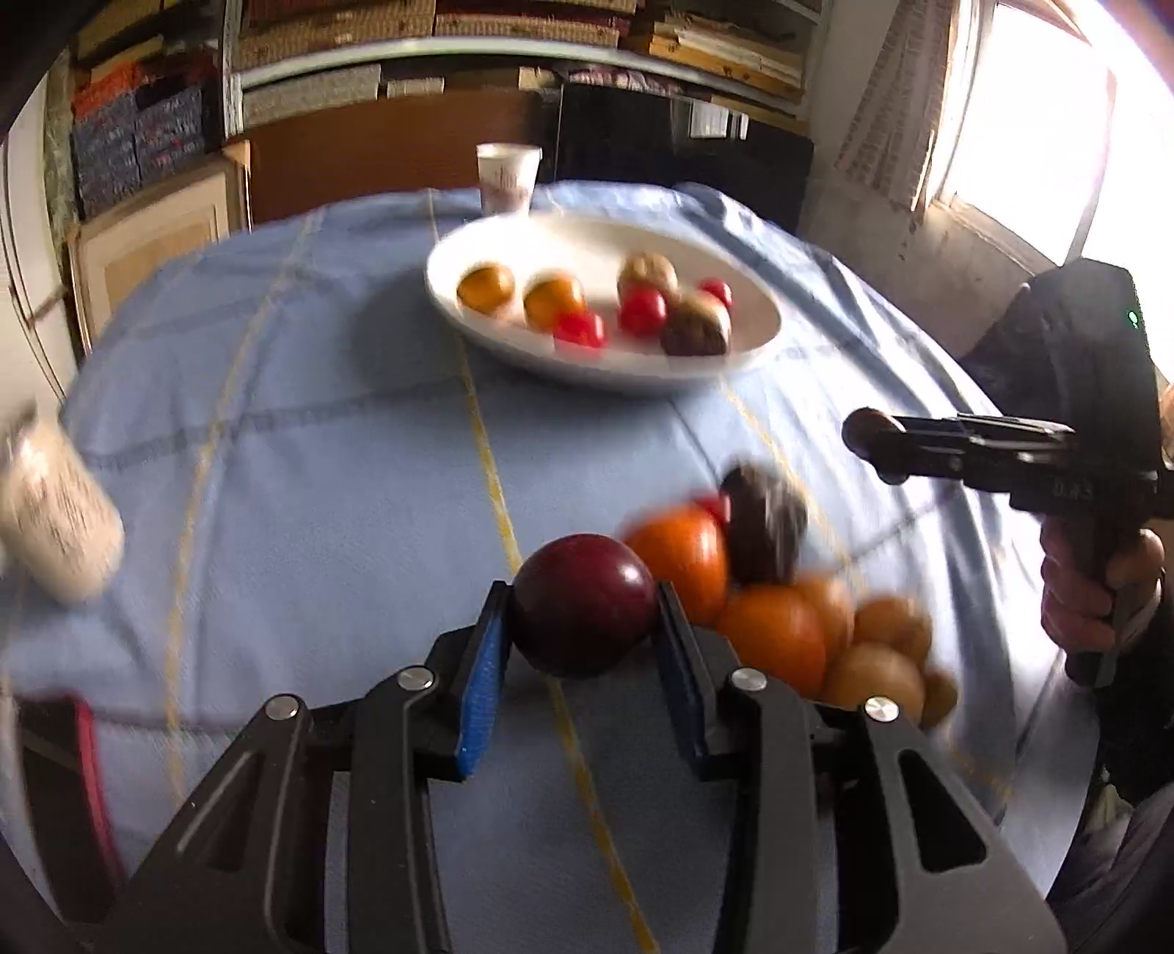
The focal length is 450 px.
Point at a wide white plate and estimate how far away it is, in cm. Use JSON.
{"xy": [585, 246], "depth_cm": 37.4}
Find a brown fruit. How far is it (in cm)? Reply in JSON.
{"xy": [894, 621], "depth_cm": 14.4}
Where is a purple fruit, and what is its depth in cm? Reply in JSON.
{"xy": [585, 594], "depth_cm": 10.3}
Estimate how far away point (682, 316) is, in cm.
24.9
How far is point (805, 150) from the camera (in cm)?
115.4
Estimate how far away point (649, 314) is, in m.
0.266
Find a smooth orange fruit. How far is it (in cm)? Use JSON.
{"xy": [772, 627], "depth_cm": 12.8}
